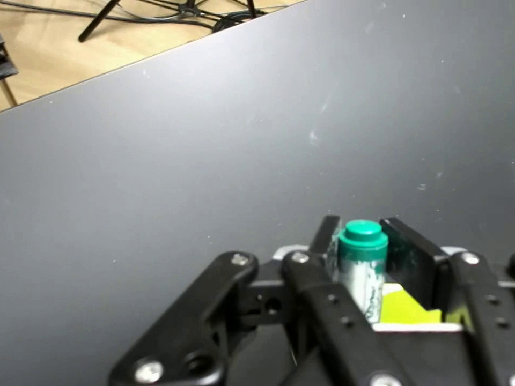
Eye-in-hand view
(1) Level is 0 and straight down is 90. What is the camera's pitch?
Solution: Around 68°.
